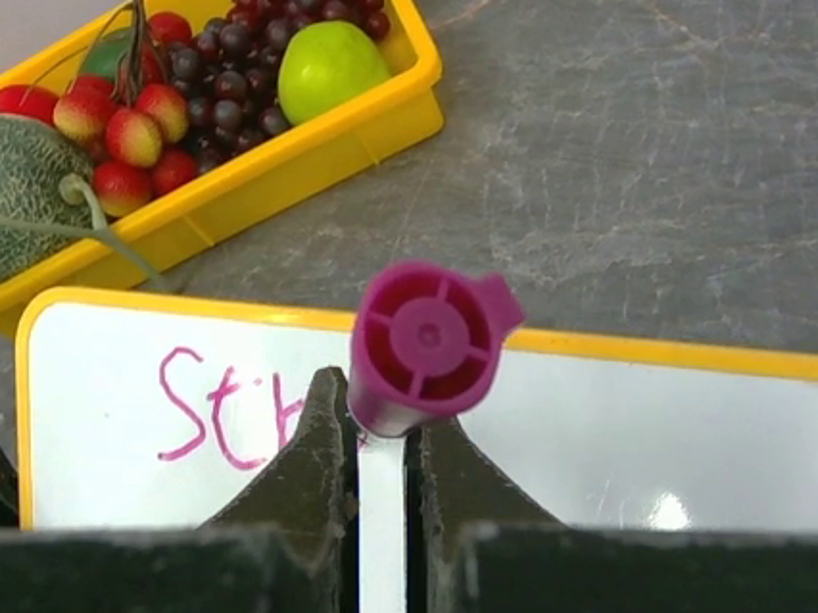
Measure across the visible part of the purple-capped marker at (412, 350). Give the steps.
True size ≈ 1.5 cm
Edge pixels: (352, 340), (496, 366)
Size in the image = sqrt((496 - 352)^2 + (366 - 340)^2) = 146 px
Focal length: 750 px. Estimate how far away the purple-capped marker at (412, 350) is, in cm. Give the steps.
Depth = focal length * true size / size in the image = 750 * 1.5 / 146 = 7.7 cm
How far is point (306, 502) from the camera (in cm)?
9.0
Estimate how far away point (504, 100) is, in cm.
48.4
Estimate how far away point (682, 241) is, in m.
0.392
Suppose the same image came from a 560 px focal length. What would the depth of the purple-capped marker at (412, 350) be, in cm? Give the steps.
Depth = focal length * true size / size in the image = 560 * 1.5 / 146 = 5.8 cm
